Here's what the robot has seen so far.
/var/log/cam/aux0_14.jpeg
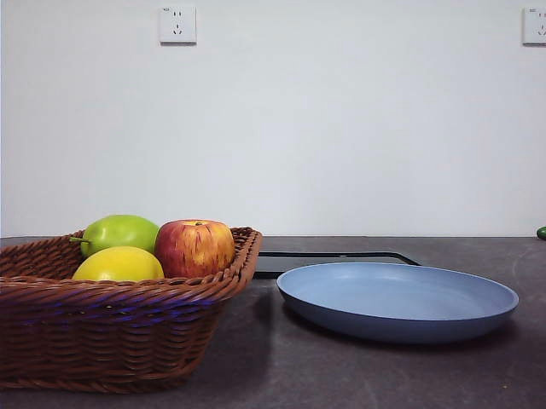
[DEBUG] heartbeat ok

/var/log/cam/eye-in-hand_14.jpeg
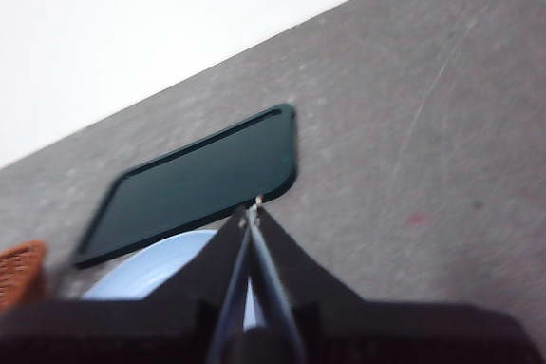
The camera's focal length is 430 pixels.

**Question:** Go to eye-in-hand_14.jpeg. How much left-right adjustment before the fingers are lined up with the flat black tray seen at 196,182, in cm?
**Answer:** 6.0 centimeters to the left

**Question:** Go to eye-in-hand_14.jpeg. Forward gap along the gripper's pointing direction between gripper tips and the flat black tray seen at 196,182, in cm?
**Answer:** 31.1 centimeters

